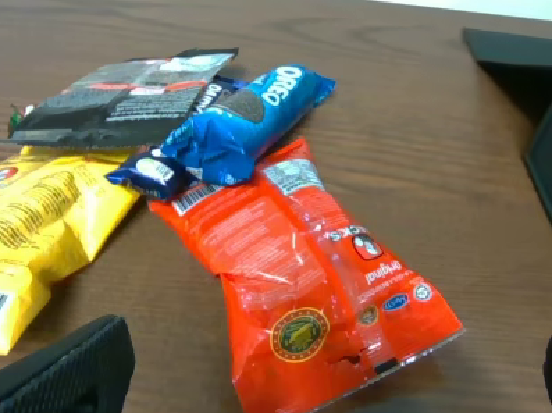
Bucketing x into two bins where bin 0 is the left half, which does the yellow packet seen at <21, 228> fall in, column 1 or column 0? Column 0.
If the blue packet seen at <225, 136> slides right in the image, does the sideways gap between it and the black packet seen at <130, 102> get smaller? No.
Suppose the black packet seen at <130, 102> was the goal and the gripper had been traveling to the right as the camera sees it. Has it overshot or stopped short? Overshot.
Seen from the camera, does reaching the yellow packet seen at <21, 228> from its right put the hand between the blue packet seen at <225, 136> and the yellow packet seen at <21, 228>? Yes.
